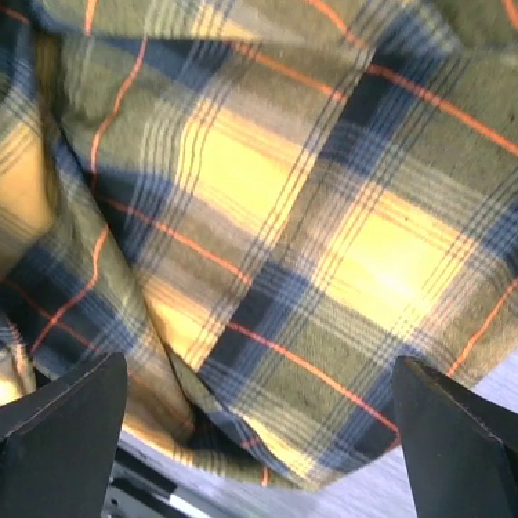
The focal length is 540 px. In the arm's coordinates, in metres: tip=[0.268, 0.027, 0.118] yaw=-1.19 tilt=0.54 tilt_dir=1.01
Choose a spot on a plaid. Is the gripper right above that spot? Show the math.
Plaid: at (257, 183)
Spot straight below the gripper: (337, 250)
Error right in the picture ≈ -0.035 m
Error up in the picture ≈ 0.027 m
Picture right, in the arm's axes = (cos(yaw), sin(yaw)) = (cos(-1.19), sin(-1.19)) = (0.372, -0.928)
Picture up, in the arm's axes = (-sin(yaw), cos(yaw)) = (0.928, 0.372)
Move = error right × picture right + error up × picture up = -0.035 × (0.372, -0.928) + 0.027 × (0.928, 0.372) = (0.012, 0.043) m
New position = tip + move = (0.268, 0.027) + (0.012, 0.043) = (0.280, 0.070) m
Length of the move = √(0.012² + 0.043²) = 0.045 m
Lined up (within 0.02 m)? 0.045 ≥ 0.02, so no
